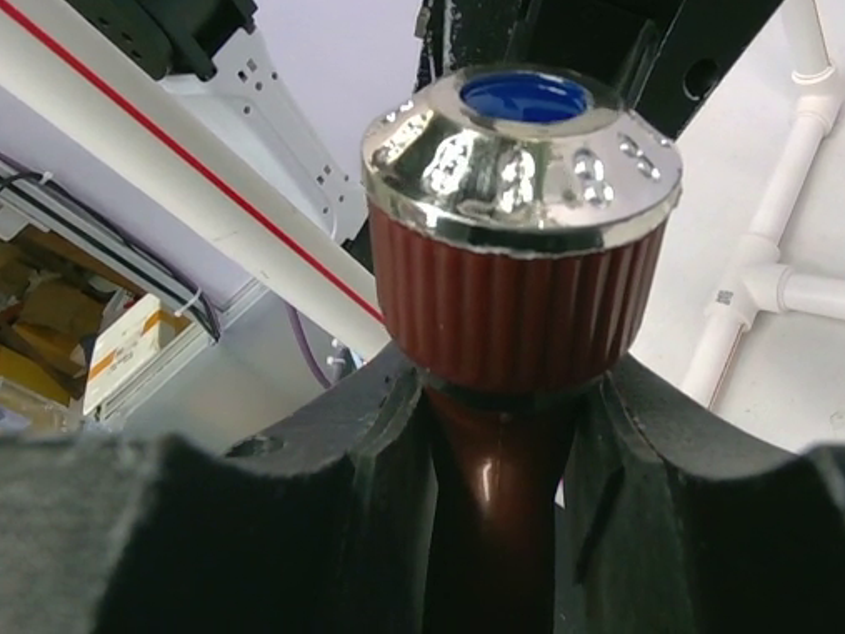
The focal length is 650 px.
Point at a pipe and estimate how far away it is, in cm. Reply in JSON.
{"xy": [37, 45], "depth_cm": 14.3}
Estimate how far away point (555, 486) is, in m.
0.11
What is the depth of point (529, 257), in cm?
7.6
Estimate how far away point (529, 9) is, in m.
0.15
